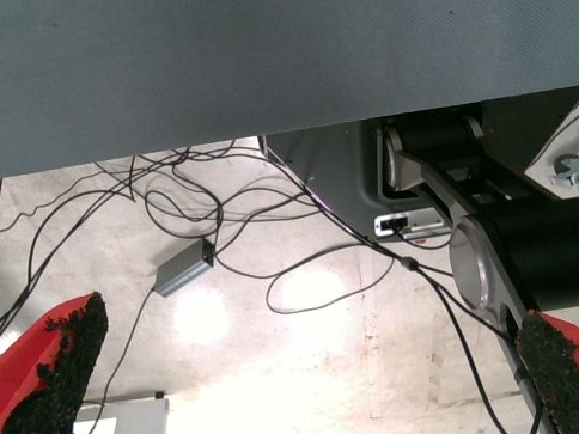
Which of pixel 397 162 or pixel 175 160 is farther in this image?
pixel 175 160

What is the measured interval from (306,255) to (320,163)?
0.571m

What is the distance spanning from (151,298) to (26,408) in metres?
1.471

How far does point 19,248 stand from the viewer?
1.273 metres

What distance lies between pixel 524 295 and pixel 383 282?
3.519 ft

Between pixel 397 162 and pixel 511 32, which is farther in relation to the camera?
pixel 397 162

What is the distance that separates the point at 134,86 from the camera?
0.191m

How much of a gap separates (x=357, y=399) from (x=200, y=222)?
1119mm

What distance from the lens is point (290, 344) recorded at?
1675 millimetres

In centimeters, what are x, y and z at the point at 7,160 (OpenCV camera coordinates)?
(-12.9, -2.6, 20.6)

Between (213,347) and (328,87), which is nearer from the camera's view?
(328,87)

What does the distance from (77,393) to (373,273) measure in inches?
56.84

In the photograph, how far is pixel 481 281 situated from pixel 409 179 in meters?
0.344

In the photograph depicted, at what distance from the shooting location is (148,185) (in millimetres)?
1209

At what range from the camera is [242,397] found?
6.113 ft

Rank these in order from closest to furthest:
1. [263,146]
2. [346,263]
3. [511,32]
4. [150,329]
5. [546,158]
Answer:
[511,32] < [263,146] < [546,158] < [346,263] < [150,329]

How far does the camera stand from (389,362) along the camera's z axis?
71.10 inches

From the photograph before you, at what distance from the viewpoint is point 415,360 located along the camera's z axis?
181.0cm

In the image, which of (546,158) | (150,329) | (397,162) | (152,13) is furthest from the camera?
(150,329)

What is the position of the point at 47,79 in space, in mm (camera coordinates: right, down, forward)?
(-99, -56, 185)

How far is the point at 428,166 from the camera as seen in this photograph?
74.1cm

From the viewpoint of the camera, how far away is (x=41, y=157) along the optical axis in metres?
0.207

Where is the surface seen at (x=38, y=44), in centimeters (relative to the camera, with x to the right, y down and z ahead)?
(-9.8, -6.8, 17.6)
